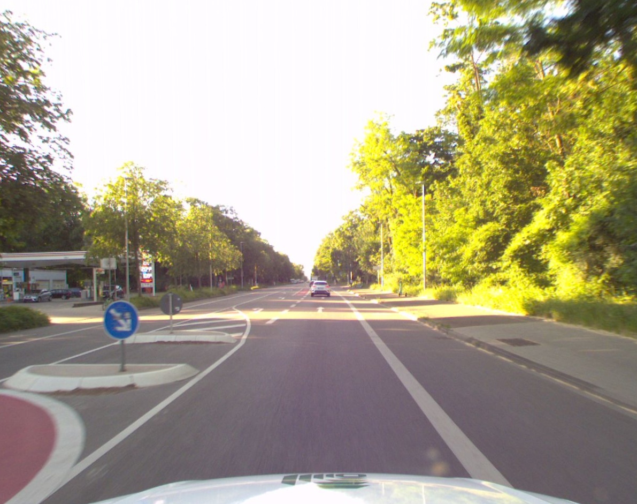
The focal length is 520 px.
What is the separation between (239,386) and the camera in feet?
24.4

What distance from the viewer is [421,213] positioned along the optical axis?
42448mm

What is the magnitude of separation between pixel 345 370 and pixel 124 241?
100 ft

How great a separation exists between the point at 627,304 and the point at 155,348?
39.3 feet

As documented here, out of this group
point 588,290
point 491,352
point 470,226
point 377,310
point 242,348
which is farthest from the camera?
point 470,226

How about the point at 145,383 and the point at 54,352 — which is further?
the point at 54,352

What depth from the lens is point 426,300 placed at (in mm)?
30985

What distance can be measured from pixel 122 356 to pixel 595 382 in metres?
8.57

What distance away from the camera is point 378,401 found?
649 cm

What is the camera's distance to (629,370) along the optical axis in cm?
771

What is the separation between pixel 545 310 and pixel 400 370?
960 cm

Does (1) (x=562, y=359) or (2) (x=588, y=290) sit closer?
(1) (x=562, y=359)

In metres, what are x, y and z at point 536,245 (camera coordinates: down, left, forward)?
(-0.24, -9.00, 21.46)

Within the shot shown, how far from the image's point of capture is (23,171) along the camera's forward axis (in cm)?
1589

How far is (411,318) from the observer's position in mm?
19915

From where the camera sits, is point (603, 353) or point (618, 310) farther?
point (618, 310)

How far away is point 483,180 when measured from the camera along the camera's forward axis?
30.3m

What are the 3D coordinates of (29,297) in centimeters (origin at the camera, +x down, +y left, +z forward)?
(491, 3126, 5579)

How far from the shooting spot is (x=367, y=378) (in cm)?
804

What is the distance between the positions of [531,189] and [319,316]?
53.7ft

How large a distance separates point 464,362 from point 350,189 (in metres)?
64.1

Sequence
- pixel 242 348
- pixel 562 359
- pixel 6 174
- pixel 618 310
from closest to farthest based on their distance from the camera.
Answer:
1. pixel 562 359
2. pixel 242 348
3. pixel 618 310
4. pixel 6 174

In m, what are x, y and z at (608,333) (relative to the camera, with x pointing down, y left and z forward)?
(1.85, -6.60, 11.74)
